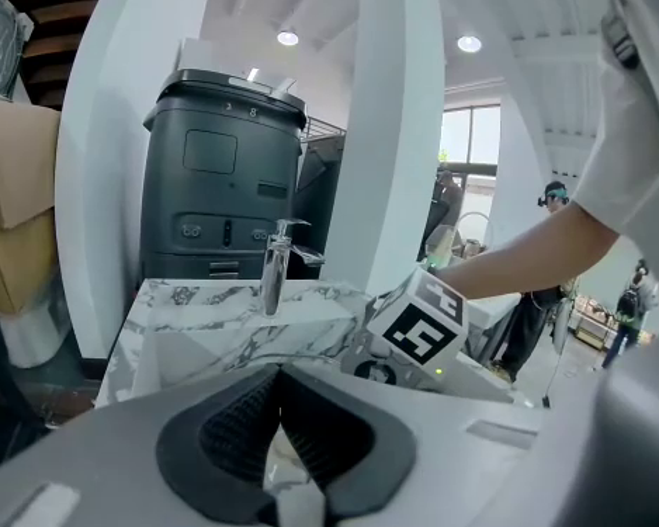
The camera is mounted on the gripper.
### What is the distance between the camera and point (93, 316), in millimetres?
374 millimetres

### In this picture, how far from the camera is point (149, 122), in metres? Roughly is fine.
0.45 metres

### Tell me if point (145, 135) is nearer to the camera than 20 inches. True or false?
false

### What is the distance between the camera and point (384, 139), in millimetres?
546 millimetres

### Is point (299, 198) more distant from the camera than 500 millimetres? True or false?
true

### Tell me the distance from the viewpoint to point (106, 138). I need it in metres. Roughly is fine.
0.35 metres

